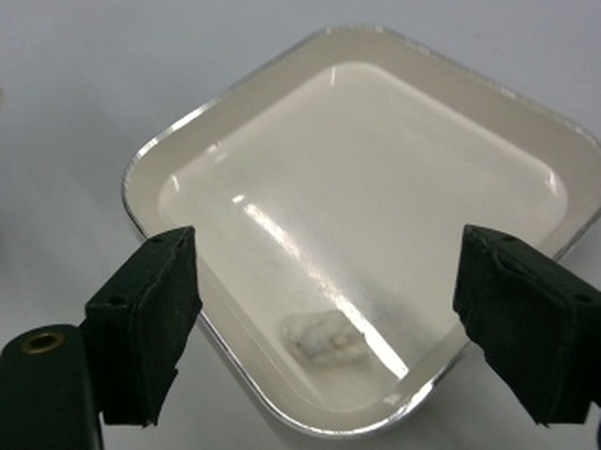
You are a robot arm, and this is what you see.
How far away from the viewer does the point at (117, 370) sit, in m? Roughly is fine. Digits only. 0.06
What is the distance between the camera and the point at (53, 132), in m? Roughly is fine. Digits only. 0.23
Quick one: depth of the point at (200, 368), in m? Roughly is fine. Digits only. 0.15
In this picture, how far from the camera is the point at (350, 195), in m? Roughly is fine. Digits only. 0.17
